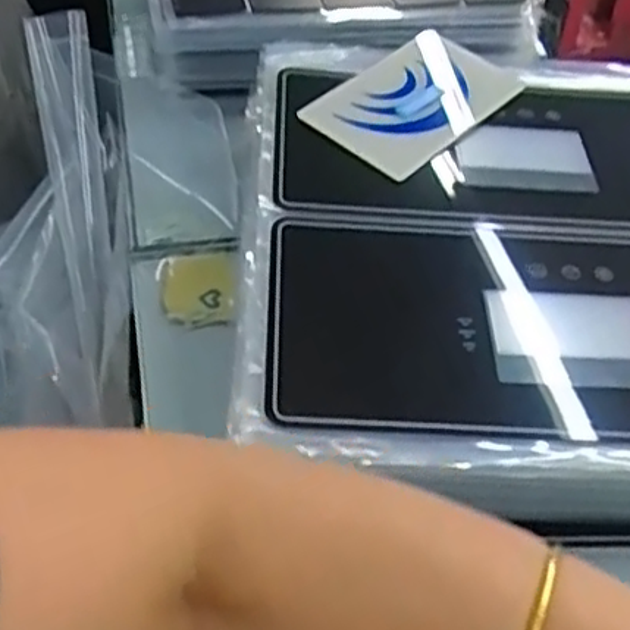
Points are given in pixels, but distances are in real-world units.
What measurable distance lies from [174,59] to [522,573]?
0.431 m

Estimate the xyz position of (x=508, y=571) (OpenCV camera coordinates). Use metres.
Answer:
(0.062, 0.082, 0.288)

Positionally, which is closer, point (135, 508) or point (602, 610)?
point (135, 508)

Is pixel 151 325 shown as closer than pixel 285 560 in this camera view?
No

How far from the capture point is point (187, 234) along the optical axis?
0.552 metres

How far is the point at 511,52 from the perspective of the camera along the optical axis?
0.640m

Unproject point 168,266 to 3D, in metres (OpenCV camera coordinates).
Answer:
(-0.087, -0.029, 0.526)

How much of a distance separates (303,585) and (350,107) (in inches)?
12.92

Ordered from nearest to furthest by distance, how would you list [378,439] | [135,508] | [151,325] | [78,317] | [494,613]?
[135,508] → [494,613] → [378,439] → [151,325] → [78,317]

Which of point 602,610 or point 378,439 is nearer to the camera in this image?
point 602,610

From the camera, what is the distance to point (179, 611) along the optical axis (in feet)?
0.904

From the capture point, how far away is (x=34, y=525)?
243 mm

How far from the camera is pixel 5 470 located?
0.253 metres

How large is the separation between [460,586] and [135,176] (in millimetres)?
390

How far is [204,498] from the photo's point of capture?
264 mm

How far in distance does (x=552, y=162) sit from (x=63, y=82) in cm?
31.5

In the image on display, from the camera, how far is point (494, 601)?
28.2 centimetres

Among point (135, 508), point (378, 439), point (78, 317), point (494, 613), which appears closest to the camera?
point (135, 508)

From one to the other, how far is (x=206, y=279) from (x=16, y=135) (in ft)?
1.618

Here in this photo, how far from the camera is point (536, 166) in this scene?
524mm

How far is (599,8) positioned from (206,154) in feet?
1.090

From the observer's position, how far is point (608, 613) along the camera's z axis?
0.289 meters

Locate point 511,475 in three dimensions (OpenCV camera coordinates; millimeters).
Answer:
(84, 68, 383)
